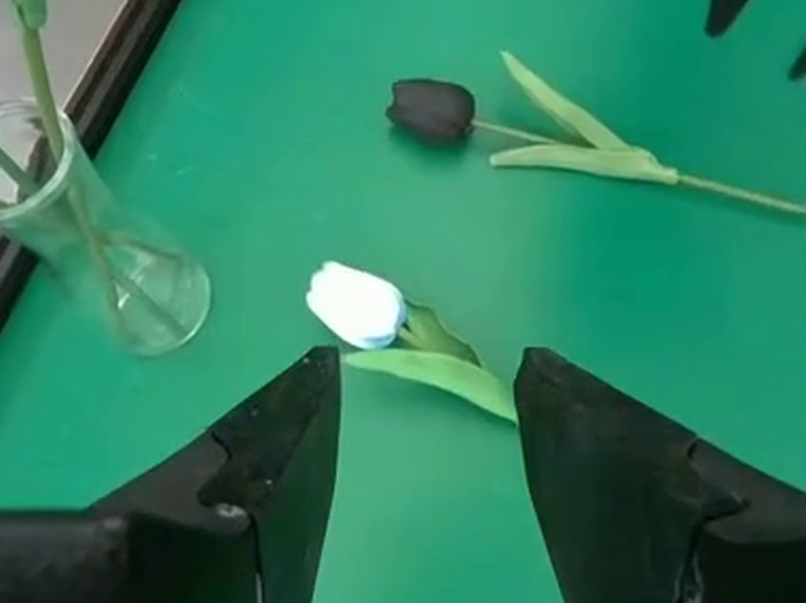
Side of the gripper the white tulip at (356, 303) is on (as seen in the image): left
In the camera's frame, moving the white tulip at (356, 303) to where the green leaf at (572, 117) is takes 117 mm right, 98 mm up and 45 mm forward.
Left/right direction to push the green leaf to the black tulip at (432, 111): left.
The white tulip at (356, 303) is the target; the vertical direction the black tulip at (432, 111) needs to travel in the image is down.
